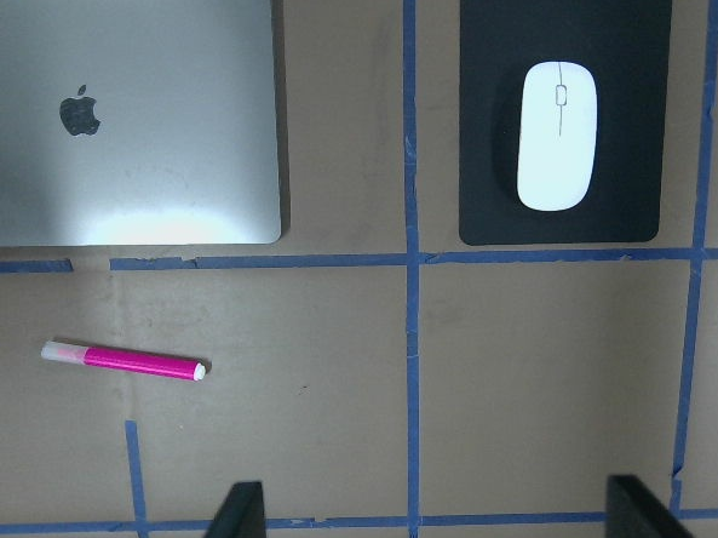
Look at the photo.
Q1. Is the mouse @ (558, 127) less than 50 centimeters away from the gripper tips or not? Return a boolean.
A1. True

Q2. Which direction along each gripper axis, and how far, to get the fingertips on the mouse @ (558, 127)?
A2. Right by 11.5 centimeters; up by 15.5 centimeters; forward by 28.0 centimeters

